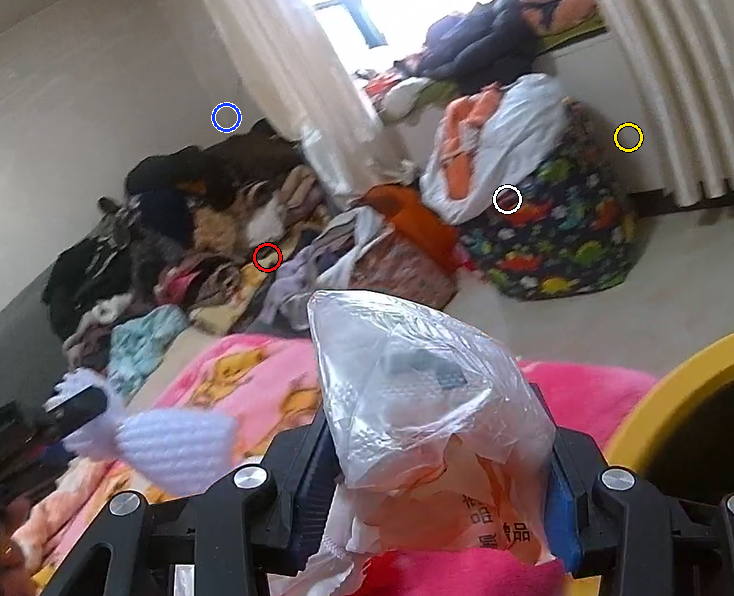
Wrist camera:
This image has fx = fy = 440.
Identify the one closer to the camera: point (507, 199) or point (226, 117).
Should be point (507, 199).
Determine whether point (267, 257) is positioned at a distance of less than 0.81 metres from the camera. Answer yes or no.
No
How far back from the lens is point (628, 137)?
The camera is 1.11 metres from point (628, 137).
